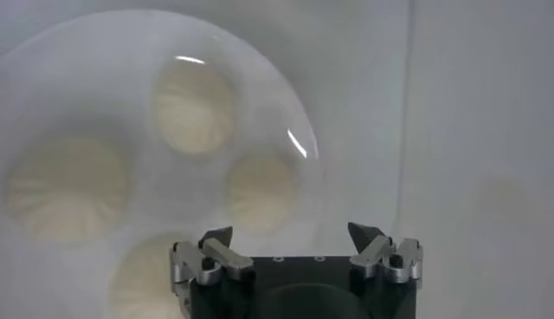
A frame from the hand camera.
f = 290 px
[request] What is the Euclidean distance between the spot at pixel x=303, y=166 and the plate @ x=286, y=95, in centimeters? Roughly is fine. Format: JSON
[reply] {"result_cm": 8}
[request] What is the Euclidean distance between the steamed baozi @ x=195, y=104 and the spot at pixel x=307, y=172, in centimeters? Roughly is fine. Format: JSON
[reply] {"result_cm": 15}
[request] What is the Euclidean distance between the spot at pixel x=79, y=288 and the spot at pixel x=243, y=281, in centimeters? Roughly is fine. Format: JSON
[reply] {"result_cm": 18}
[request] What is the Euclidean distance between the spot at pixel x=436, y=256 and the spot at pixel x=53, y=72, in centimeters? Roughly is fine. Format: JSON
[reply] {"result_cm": 47}
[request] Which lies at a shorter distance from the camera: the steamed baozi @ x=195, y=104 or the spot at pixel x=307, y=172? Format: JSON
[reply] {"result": "steamed baozi @ x=195, y=104"}
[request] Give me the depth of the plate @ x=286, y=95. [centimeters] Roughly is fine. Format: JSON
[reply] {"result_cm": 32}
